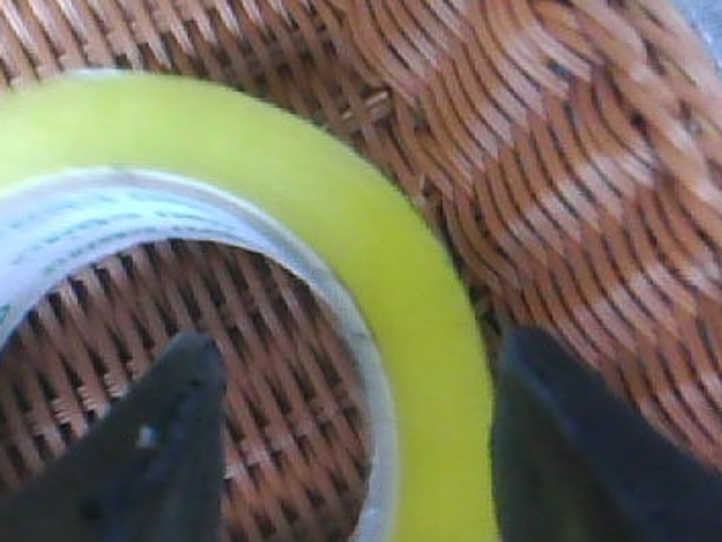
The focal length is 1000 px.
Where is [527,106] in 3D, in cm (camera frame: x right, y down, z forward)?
(2.9, -2.8, 17.1)

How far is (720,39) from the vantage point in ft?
0.71

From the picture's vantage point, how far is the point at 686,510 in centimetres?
7.8

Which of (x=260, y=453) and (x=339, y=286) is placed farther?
(x=260, y=453)

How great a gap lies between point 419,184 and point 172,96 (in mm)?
65

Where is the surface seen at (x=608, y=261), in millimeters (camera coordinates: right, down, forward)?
(41, -2, 169)

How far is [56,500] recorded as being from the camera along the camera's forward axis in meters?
0.08

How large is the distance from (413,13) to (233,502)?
0.324ft

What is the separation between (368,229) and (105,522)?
80 millimetres

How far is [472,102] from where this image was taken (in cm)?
18.1

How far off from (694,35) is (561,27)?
20 mm

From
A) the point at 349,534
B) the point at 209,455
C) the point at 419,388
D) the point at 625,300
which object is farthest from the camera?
the point at 349,534

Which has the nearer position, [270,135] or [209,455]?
[209,455]

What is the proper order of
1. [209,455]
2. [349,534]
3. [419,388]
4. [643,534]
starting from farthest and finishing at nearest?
[349,534] → [419,388] → [209,455] → [643,534]

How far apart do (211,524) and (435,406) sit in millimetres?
41

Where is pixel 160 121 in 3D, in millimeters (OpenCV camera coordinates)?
(-30, -22, 149)

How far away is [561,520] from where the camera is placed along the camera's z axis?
92mm

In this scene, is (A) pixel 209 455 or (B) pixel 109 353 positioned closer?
(A) pixel 209 455

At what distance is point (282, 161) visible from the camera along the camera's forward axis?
0.15 metres

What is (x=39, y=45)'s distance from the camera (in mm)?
204

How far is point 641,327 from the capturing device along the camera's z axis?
0.555ft

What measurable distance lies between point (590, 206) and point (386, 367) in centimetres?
4.6

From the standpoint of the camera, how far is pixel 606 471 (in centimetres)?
8.4
